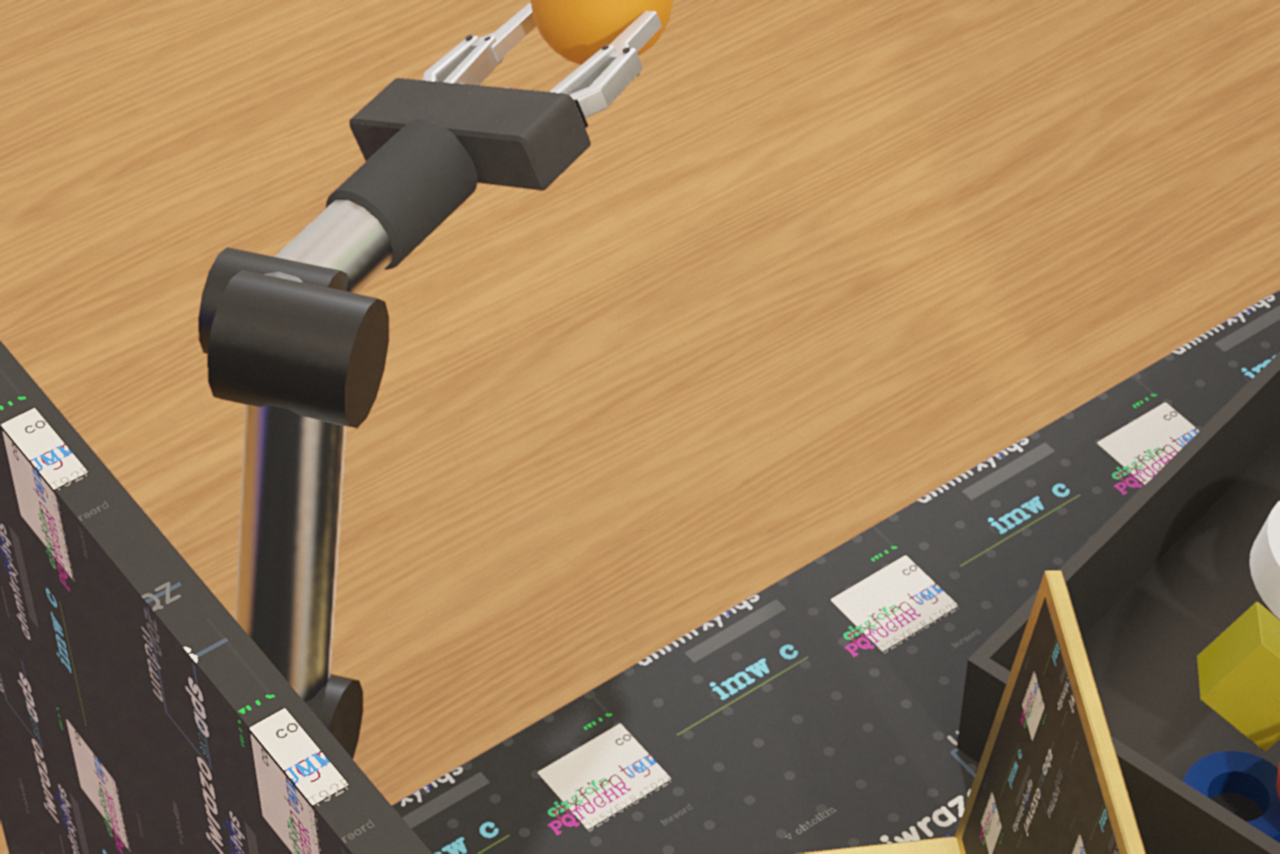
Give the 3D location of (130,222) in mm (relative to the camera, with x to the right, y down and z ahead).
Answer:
(-521, -209, 3140)

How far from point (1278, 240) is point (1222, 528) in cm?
146.1

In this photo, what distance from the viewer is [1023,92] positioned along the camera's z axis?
3.28m

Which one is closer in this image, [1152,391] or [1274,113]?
[1152,391]

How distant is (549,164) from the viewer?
63.99 inches

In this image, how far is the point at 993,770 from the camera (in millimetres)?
1502

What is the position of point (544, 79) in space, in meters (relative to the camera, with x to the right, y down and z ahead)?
(-0.102, -0.373, 3.293)

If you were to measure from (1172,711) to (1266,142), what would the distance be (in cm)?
169.7

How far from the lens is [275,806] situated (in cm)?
101.1

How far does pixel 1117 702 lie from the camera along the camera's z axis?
5.372ft

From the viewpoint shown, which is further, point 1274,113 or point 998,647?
point 1274,113

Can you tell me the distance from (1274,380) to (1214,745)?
0.22m

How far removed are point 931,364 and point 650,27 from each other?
4.410 ft

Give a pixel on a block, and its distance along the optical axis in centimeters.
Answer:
[1245,676], 153.8 centimeters

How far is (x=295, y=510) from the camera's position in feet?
4.39

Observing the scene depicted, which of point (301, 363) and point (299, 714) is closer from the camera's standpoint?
point (299, 714)

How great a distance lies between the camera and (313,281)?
5.129 ft

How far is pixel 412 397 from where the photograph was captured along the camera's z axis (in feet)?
9.75
